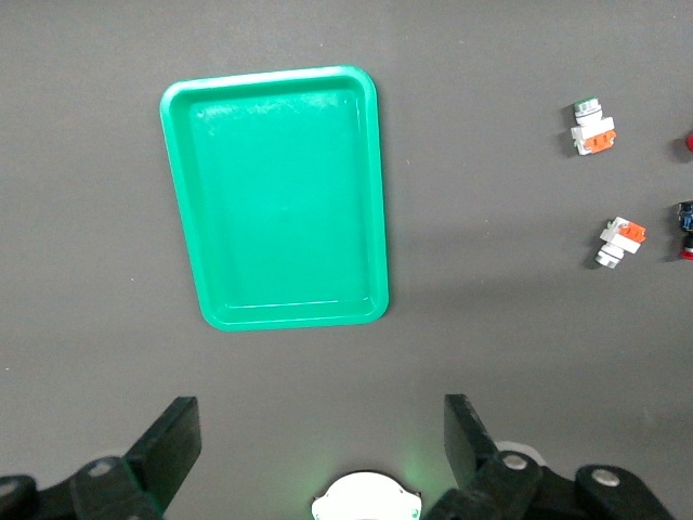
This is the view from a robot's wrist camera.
Depth aside, aligning with the green tray seen at (x=276, y=195) needs a move of nine centimetres left and twelve centimetres up.
The forward offset of the green tray seen at (x=276, y=195) from the gripper's fingertips along the gripper's pointing direction is forty-one centimetres.
